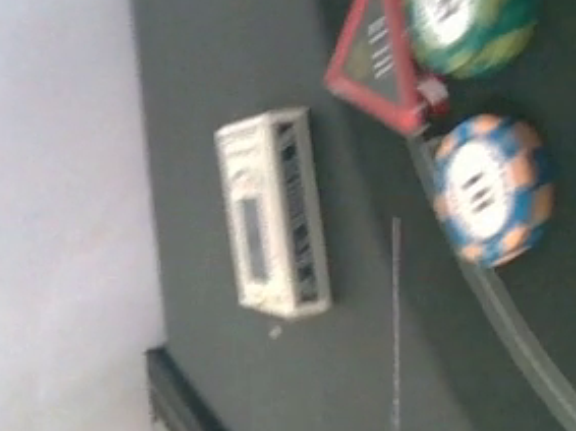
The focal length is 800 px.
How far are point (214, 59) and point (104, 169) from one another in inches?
10.78

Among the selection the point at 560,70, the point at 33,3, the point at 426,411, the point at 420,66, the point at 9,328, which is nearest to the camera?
the point at 560,70

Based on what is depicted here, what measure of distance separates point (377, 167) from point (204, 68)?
205mm

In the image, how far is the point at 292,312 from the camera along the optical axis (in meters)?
0.35

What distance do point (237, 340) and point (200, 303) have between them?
0.07m

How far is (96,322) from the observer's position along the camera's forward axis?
73.0 cm

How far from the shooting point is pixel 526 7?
0.667ft

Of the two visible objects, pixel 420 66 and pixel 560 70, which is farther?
pixel 420 66

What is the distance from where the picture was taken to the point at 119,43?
26.34 inches

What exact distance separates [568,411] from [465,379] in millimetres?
50

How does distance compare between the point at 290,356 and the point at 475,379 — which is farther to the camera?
the point at 290,356

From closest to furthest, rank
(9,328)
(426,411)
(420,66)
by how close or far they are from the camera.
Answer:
(420,66) < (426,411) < (9,328)

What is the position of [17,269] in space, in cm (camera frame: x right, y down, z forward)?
(-22.4, 4.6, 69.1)

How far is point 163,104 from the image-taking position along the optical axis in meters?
0.56

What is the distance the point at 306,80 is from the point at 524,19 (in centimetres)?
14.9

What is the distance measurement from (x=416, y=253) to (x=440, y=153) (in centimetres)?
5.3

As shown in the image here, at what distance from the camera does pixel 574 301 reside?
20.4 centimetres

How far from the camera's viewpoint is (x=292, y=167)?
348mm

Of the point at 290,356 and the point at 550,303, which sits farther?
the point at 290,356

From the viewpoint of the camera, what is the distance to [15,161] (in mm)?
666

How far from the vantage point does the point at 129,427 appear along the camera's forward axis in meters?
0.77

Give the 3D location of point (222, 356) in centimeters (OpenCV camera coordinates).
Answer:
(-4.2, 9.4, 52.9)

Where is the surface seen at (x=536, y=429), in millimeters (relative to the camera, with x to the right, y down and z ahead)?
(74, 64, 226)
